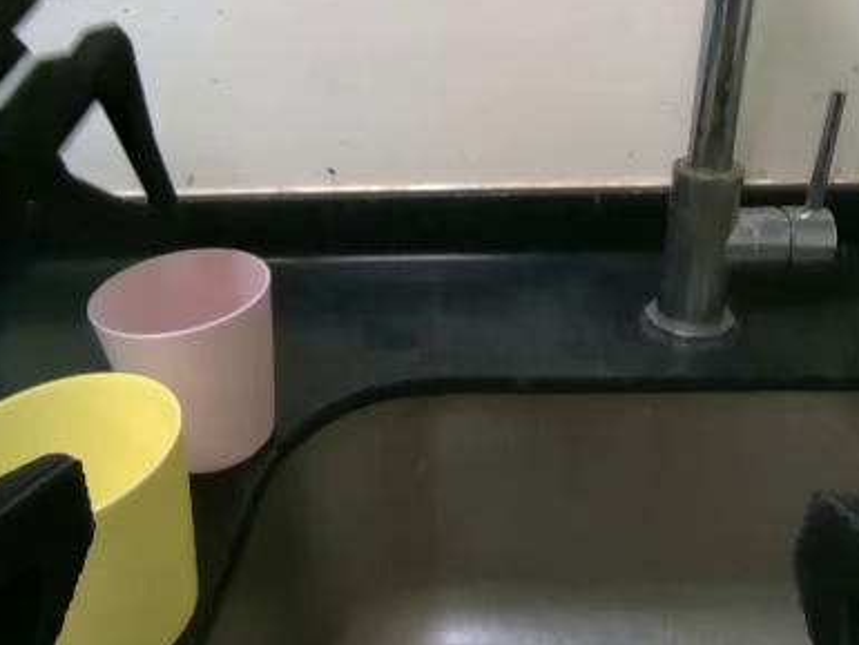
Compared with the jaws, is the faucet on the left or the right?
right
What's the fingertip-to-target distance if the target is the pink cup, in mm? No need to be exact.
~215 mm
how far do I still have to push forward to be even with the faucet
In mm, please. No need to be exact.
~271 mm
